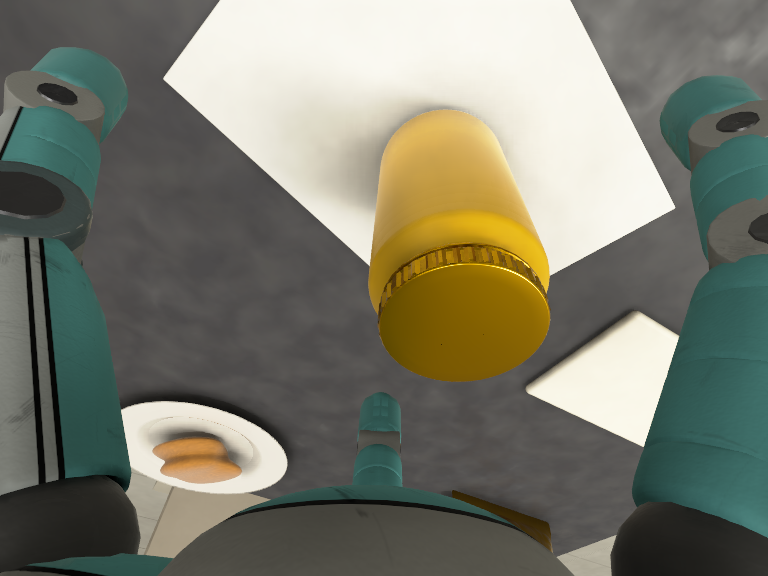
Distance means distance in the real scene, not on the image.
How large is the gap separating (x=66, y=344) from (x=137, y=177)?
351 millimetres

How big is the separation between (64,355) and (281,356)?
45.2 cm

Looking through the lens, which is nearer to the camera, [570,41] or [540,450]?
[570,41]

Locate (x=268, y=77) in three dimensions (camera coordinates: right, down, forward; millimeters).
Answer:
(-82, -150, 304)

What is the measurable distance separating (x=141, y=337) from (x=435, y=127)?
41.3 centimetres

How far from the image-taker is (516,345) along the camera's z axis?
0.693 feet

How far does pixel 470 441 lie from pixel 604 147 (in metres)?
0.435

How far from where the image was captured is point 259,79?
12.00 inches

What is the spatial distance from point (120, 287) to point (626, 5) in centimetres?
49.5

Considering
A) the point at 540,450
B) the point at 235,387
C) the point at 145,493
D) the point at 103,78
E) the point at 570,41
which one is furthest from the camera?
the point at 145,493

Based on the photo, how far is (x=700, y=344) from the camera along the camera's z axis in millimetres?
70

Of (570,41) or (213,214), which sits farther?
(213,214)

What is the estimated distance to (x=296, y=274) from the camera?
42.4cm

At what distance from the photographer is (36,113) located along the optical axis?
0.097 m

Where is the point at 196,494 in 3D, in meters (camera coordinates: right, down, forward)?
(-0.471, 0.518, 1.072)

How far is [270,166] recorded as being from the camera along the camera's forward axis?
348 mm

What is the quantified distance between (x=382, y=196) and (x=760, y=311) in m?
0.213

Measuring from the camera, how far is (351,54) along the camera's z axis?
292mm

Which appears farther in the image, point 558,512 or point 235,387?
point 558,512

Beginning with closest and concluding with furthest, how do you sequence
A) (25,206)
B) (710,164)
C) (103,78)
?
(25,206) → (710,164) → (103,78)

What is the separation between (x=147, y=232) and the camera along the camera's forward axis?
398 mm

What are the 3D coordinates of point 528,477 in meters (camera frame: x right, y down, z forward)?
(0.227, 0.298, 0.671)

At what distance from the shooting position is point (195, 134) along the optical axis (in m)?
0.336
